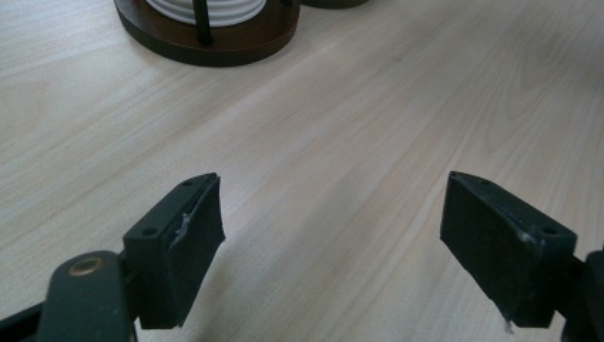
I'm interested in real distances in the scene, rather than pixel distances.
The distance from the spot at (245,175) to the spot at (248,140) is 2 centimetres.
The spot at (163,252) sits 6 centimetres from the camera.
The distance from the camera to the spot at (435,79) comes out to 21 centimetres.
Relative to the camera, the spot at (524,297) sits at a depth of 6 centimetres.
